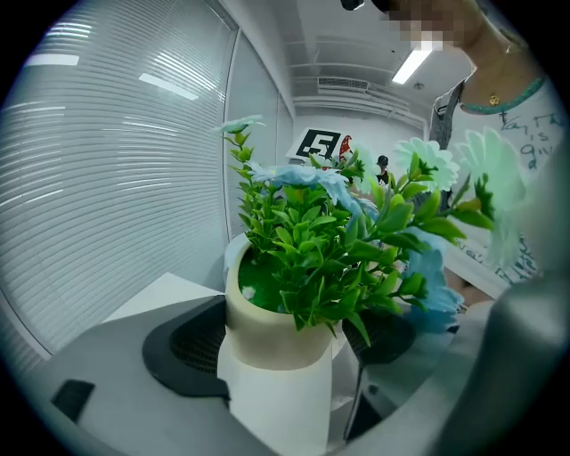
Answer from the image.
Q: Estimate how far from the lens the spot at (219, 287) is.
A: 0.868 m.
Q: Tell me the distance between the camera and the spot at (191, 142).
A: 0.502 m.
Q: Now find how far the spot at (180, 175) is from the spot at (201, 125).
A: 0.300 m.
Q: Let me know the depth of the spot at (270, 118).
A: 1.296 m.
Q: In this image, which is closer: the spot at (201, 125) or the spot at (254, 154)?
A: The spot at (201, 125).
Q: Guess how far the spot at (180, 175) is from the lens.
A: 0.499 m.
